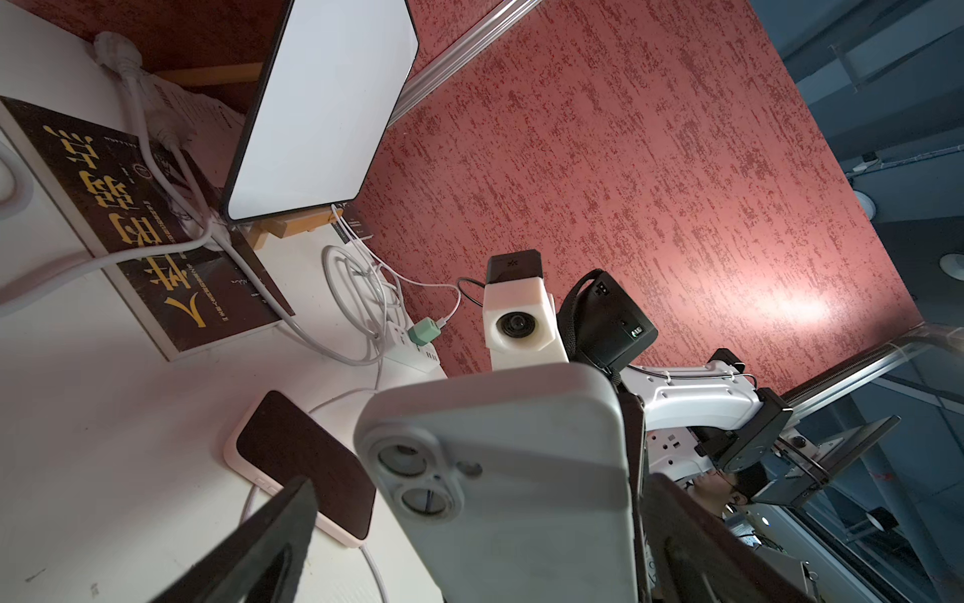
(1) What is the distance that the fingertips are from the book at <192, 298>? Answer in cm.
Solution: ~31.3cm
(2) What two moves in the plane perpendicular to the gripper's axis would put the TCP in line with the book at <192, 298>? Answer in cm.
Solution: 24.2cm to the left; 4.0cm down
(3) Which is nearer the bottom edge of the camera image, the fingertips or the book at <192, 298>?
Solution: the fingertips
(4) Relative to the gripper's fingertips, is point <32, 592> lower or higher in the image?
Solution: lower
